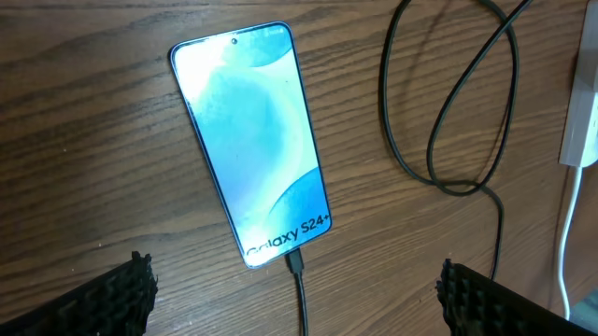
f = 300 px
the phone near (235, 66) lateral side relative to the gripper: Left
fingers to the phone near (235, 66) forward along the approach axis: 0.118 m
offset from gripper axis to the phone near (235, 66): Left 0.037 m; up 0.047 m
